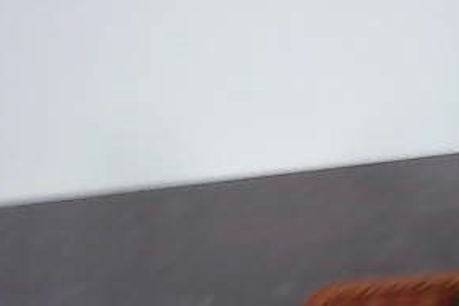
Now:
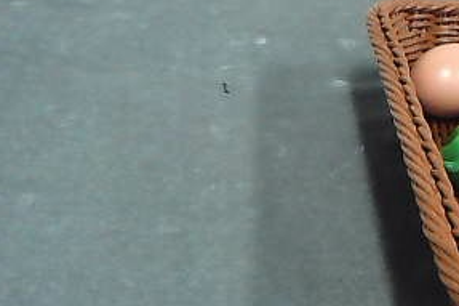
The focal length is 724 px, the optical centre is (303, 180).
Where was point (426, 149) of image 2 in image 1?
out of view
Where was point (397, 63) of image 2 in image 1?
out of view
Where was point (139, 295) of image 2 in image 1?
out of view
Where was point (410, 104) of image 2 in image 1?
out of view
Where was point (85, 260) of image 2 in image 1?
out of view
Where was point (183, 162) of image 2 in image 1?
out of view
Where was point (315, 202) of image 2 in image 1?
out of view
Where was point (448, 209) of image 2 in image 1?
out of view
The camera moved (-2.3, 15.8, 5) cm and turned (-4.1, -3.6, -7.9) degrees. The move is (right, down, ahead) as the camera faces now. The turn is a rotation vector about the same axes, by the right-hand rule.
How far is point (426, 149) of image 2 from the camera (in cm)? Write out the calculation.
In image 1: out of view, so can't triangulate
Depth ≈ 30.4 cm
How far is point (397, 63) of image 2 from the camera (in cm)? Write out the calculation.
In image 1: out of view, so can't triangulate
Depth ≈ 38.1 cm
